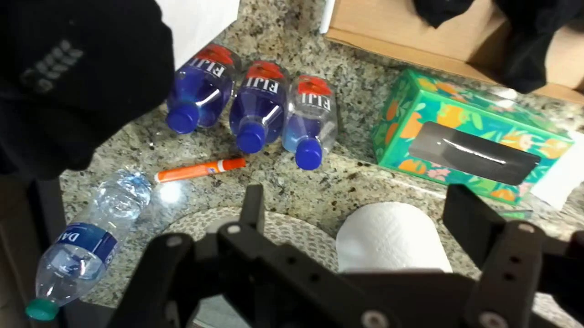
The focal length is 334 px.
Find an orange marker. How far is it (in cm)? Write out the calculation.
Position in the image: (201, 170)
Endpoints: (155, 178), (245, 161)
Apparent size = √((245 − 155)² + (178 − 161)²) = 92 px
Real size ≈ 13.0 cm
Depth = focal length × real size ÷ apparent size = 334 × 13.0 ÷ 92 = 47.2 cm
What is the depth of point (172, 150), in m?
0.451
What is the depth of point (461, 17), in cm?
43.5
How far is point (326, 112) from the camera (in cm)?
40.7
